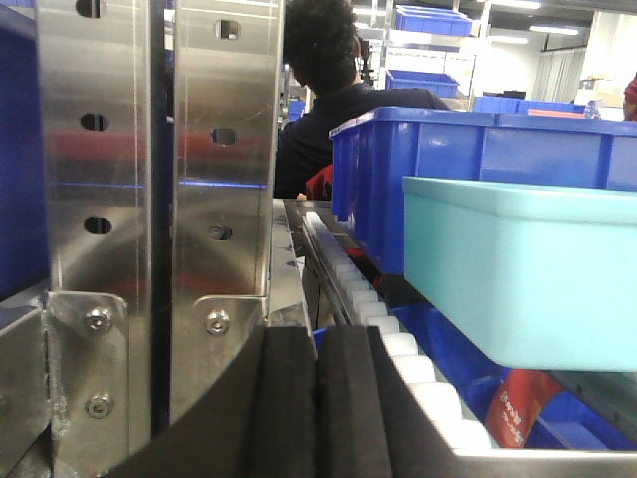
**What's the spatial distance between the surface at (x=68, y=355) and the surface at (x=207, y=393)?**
About 20.6 centimeters.

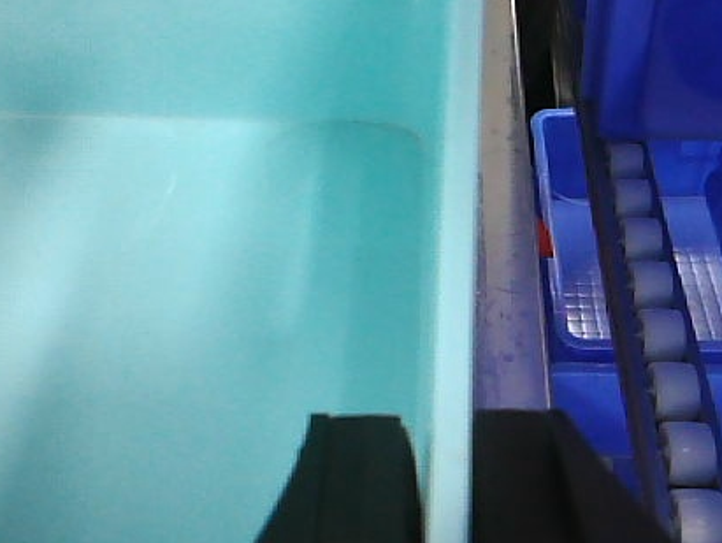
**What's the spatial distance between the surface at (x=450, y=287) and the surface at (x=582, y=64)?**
About 50.0 centimeters.

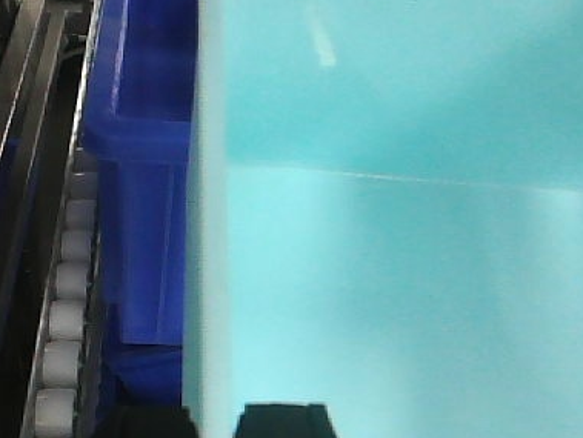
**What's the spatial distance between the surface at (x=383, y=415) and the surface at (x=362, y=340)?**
About 2.2 centimeters.

